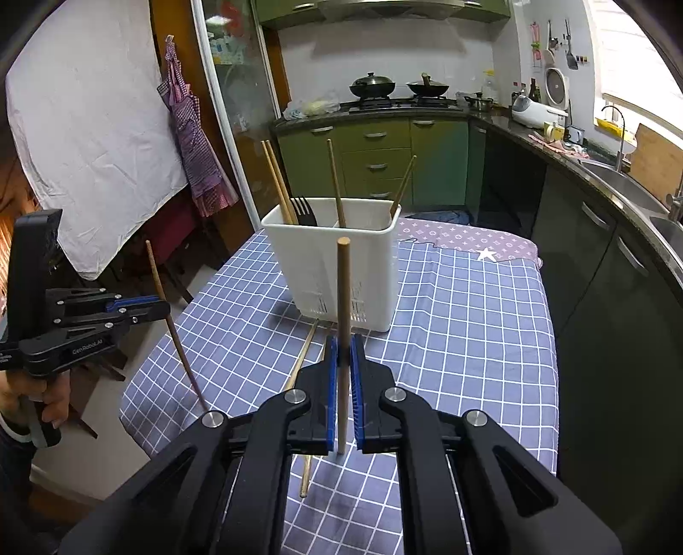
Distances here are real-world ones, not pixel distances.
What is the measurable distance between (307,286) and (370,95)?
68.66 inches

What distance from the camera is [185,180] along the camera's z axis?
115.4 centimetres

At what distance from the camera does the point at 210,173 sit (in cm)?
113.2

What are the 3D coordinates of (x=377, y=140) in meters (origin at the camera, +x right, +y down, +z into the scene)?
(0.246, -0.915, 1.519)

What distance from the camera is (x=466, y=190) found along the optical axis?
66.06 inches

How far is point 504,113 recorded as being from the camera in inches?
50.83

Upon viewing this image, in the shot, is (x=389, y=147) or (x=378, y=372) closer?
(x=378, y=372)

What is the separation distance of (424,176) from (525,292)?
5.071 feet

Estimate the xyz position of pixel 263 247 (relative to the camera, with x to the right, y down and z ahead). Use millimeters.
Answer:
(-160, -73, 539)

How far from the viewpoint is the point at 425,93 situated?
1401mm

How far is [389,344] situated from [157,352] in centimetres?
38.1

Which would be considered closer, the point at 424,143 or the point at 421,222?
the point at 421,222

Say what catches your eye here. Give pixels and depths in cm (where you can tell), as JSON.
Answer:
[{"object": "dark brown chopstick", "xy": [178, 344]}, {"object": "table", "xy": [469, 320], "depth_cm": 32.8}, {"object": "apron", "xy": [192, 141], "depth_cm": 98.6}, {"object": "light wooden chopstick", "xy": [342, 299]}, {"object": "black fork", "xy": [304, 211], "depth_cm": 31.4}, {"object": "white utensil holder", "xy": [309, 267], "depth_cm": 29.5}]

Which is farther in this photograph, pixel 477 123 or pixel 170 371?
pixel 477 123

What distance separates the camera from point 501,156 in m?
1.019

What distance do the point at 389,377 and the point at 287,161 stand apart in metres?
1.848

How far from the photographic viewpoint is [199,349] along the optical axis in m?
0.360

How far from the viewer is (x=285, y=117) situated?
64.20 inches
